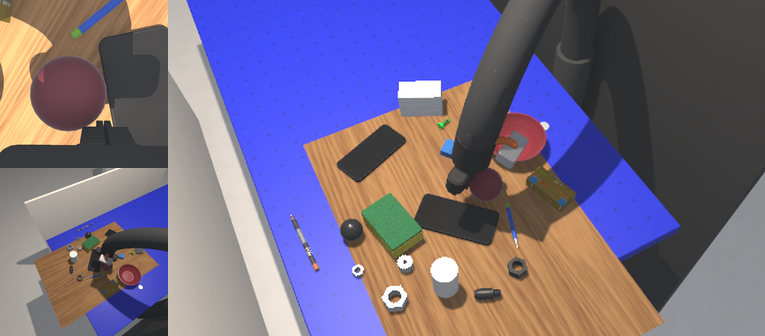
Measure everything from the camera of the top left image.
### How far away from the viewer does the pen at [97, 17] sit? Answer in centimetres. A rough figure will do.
16

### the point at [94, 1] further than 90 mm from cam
yes

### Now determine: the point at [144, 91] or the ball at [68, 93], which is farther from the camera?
point at [144, 91]

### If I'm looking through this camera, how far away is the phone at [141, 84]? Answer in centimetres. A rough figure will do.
18

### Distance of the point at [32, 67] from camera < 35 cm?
yes

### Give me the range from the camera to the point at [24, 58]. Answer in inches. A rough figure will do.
7

